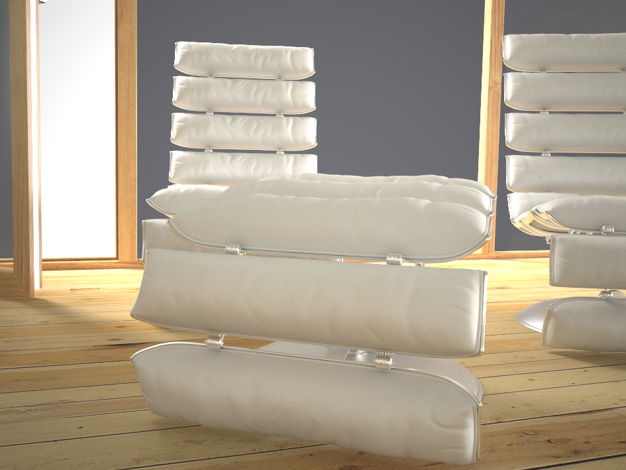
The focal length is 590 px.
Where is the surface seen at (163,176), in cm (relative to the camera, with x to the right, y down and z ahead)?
(-69, -27, 270)

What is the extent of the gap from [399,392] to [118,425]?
49cm

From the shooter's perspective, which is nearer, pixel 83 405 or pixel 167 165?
pixel 83 405

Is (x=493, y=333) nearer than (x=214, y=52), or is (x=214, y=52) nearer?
(x=493, y=333)

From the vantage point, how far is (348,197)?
3.70ft

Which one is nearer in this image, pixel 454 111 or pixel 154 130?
pixel 154 130

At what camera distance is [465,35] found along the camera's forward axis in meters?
3.07

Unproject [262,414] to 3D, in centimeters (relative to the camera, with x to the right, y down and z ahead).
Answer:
(-8, 27, 90)

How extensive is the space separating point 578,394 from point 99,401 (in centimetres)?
94

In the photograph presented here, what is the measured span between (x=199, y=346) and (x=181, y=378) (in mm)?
62

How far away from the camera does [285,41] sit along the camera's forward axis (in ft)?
9.19

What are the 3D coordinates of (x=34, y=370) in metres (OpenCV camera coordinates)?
(-0.60, 0.29, 1.28)

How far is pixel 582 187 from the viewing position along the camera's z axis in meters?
1.95

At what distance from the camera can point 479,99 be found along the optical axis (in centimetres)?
313

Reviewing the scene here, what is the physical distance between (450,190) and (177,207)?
2.94 feet

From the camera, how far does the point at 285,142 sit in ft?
7.56

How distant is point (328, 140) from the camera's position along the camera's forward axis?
2912 millimetres

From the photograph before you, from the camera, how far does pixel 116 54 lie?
8.56ft

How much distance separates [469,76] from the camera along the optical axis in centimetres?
310

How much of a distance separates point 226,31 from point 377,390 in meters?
2.25

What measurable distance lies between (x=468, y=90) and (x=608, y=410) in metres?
2.30

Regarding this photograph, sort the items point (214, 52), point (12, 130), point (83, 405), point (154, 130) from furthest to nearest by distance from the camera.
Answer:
point (154, 130), point (214, 52), point (12, 130), point (83, 405)

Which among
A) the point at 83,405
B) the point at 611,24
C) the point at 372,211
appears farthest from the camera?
the point at 611,24
